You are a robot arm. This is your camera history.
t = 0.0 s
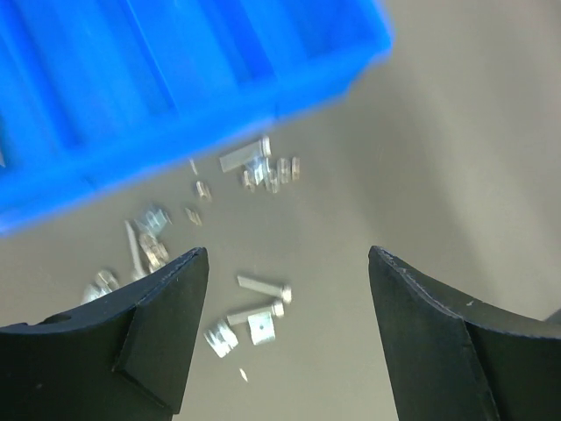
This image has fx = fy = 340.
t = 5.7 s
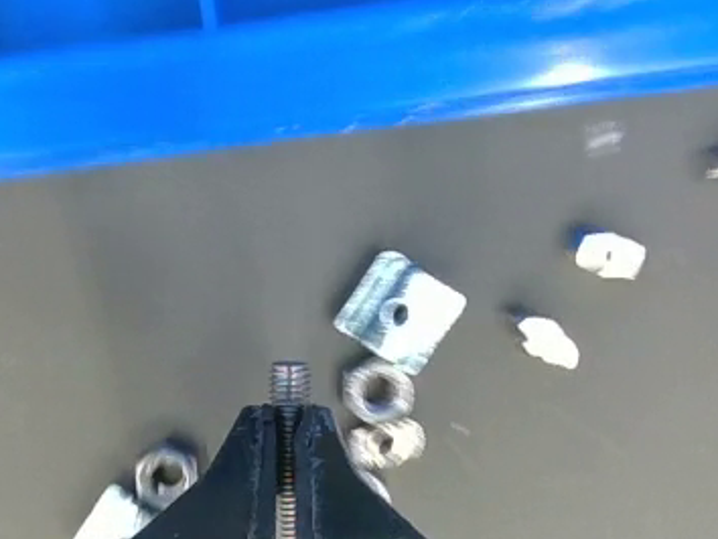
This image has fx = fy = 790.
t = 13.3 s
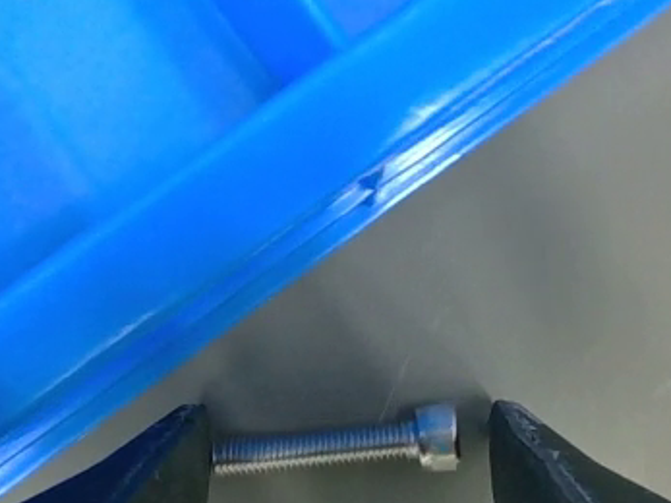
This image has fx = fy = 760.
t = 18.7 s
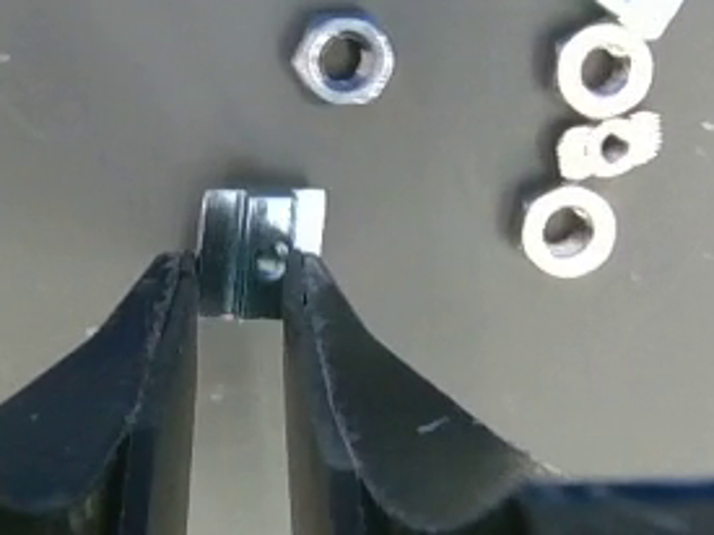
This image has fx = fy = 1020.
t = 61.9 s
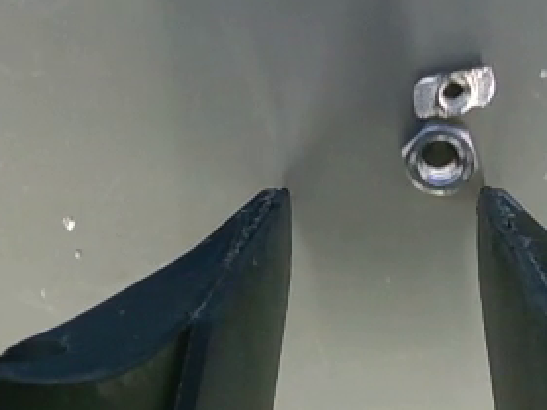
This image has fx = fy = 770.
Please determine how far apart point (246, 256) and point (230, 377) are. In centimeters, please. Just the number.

2

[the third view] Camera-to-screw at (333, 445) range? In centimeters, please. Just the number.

15

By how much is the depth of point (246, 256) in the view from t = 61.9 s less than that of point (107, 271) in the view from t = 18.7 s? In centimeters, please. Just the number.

4

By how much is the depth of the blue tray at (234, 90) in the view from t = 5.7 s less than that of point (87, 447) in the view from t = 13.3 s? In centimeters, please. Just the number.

6

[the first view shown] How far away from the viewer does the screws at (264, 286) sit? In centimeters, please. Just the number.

30

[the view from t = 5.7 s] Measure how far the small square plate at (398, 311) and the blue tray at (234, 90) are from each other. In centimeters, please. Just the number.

9

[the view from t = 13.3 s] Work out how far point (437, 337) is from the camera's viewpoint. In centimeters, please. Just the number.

15

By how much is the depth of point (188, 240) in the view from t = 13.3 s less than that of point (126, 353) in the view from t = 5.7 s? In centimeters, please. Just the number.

9

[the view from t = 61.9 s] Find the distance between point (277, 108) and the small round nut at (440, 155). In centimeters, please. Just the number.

3

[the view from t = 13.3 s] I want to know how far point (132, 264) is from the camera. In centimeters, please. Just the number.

8

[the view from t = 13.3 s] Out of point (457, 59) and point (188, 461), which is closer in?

point (457, 59)

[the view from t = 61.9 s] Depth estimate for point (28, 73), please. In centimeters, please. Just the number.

15

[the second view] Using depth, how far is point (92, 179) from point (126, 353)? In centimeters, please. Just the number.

4

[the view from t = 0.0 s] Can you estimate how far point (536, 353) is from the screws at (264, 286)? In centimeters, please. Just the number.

27

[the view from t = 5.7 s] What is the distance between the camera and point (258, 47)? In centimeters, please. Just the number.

9

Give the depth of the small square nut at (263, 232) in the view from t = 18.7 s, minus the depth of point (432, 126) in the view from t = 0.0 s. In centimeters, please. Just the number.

-21

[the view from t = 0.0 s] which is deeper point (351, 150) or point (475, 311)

point (351, 150)

